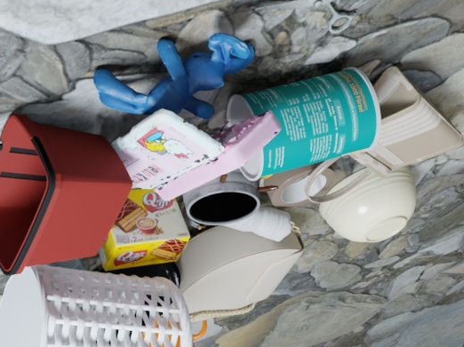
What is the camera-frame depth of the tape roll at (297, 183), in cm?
112.2
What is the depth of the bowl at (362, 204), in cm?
123.7
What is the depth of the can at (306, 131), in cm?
93.0
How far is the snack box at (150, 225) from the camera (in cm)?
103.6
